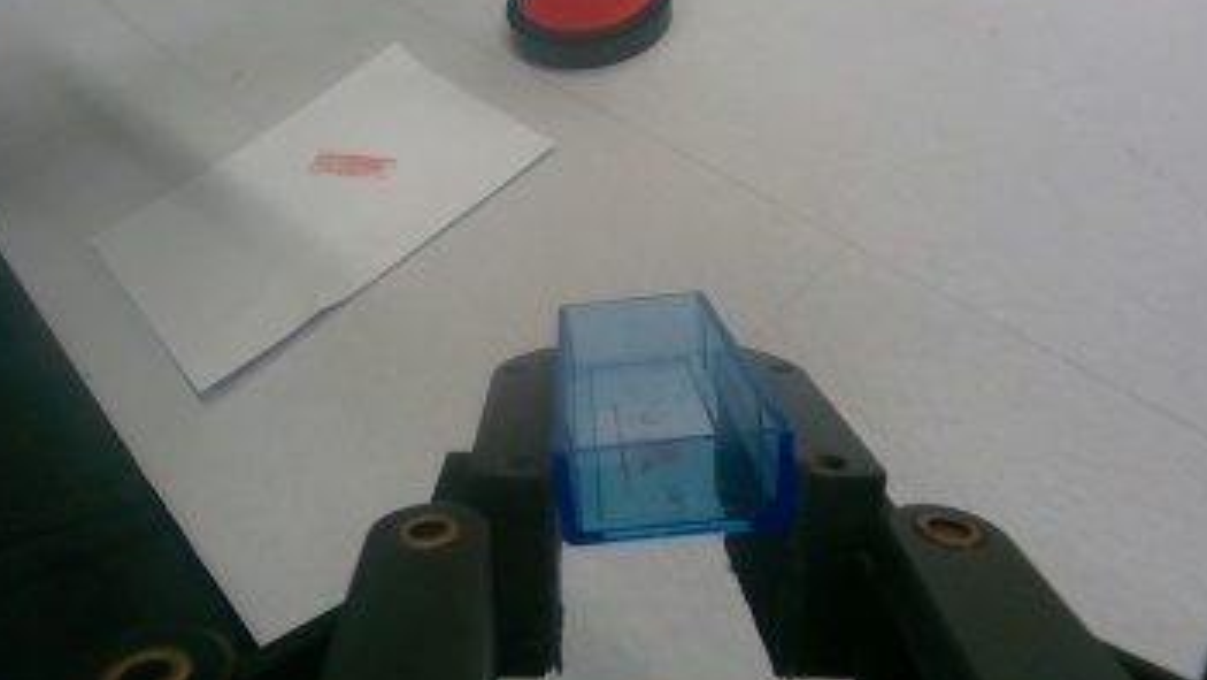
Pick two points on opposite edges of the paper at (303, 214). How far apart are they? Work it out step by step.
Physical span ≈ 14.6 cm
Opposite edges: (146, 317), (479, 101)
Span in pixels = √((479 − 146)² + (317 − 101)²) = 397 px
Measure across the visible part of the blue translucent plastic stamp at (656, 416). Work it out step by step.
Physical span ≈ 2.4 cm
Opposite edges: (557, 424), (777, 407)
Span in pixels = √((777 − 557)² + (424 − 407)²) = 221 px
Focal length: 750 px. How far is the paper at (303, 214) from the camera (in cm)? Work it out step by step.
Depth = focal length × physical span ÷ span in pixels = 750 × 14.6 ÷ 397 = 27.6 cm
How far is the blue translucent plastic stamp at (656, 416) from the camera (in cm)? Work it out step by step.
Depth = focal length × physical span ÷ span in pixels = 750 × 2.4 ÷ 221 = 8.1 cm
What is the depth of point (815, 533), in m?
0.074
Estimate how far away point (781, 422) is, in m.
0.077
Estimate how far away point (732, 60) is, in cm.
29.0
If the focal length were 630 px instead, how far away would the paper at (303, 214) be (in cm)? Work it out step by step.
Depth = focal length × physical span ÷ span in pixels = 630 × 14.6 ÷ 397 = 23.2 cm
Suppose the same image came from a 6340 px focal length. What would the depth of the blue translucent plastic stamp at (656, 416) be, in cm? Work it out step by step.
Depth = focal length × physical span ÷ span in pixels = 6340 × 2.4 ÷ 221 = 68.9 cm
